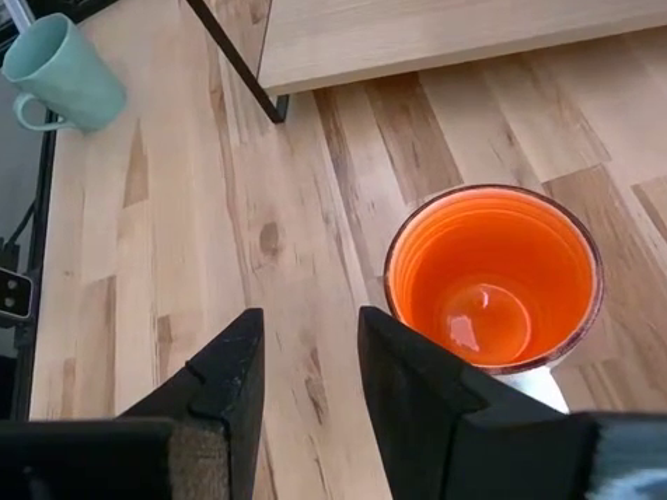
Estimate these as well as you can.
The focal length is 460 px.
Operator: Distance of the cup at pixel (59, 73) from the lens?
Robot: 44.8 centimetres
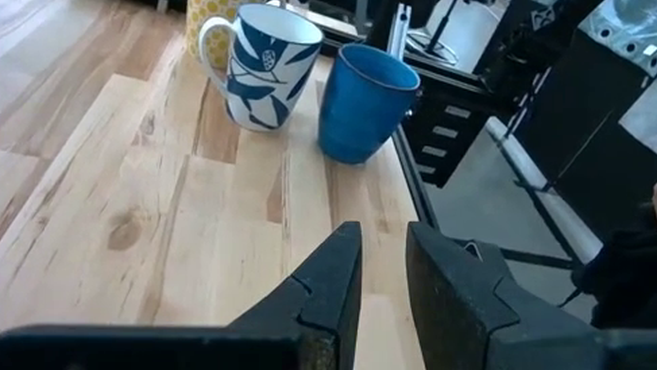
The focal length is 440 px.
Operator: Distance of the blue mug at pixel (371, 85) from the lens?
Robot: 39.9 centimetres
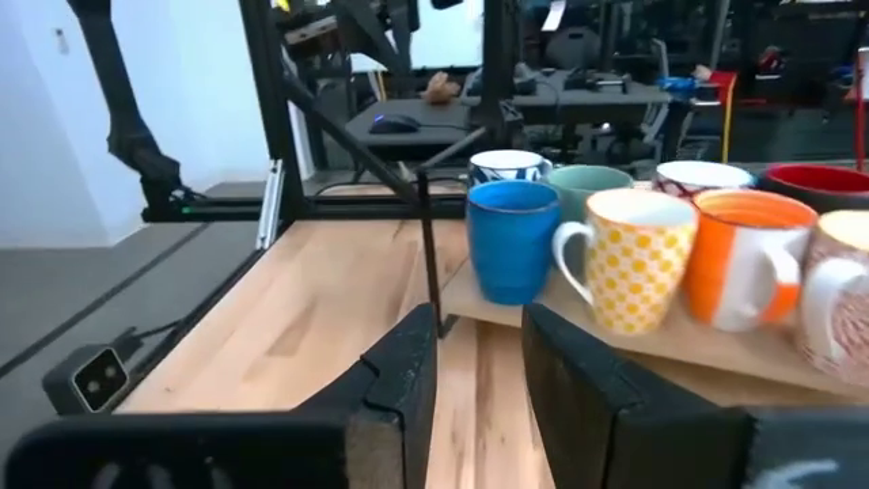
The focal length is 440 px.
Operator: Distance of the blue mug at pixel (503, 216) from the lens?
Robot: 36.9 centimetres
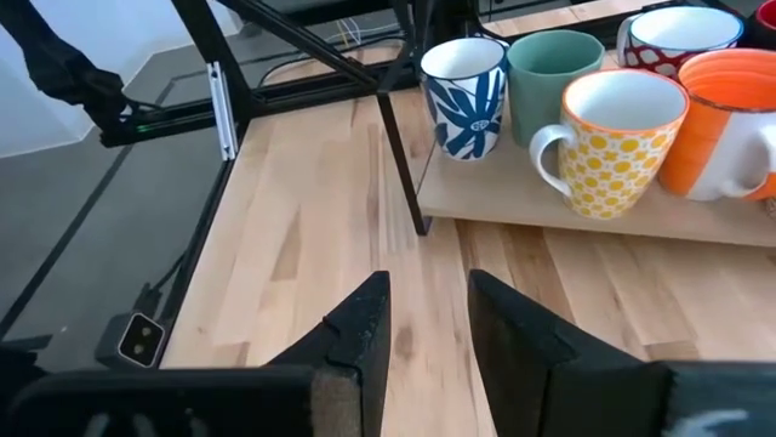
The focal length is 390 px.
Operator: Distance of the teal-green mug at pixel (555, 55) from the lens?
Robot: 40.8 centimetres
